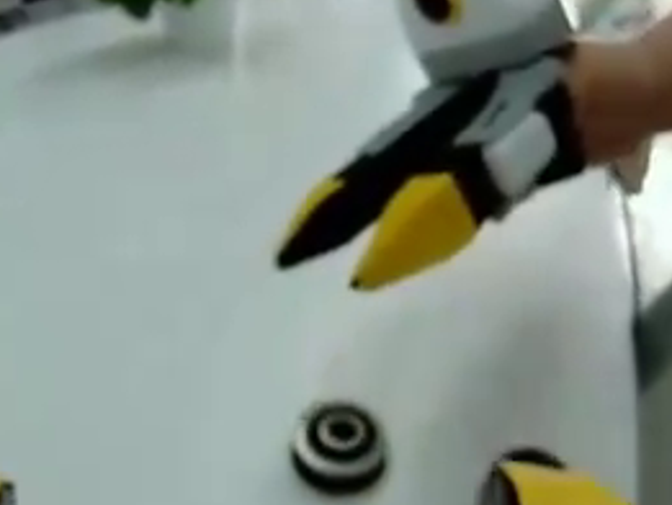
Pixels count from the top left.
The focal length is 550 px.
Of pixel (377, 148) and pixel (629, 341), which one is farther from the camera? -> Pixel (629, 341).
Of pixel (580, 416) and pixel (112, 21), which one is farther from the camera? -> Pixel (112, 21).
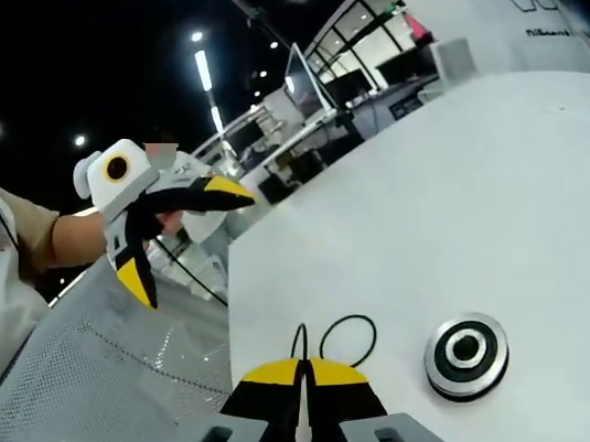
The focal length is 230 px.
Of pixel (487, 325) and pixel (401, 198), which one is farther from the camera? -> Pixel (401, 198).
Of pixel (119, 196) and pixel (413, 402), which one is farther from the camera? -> Pixel (119, 196).
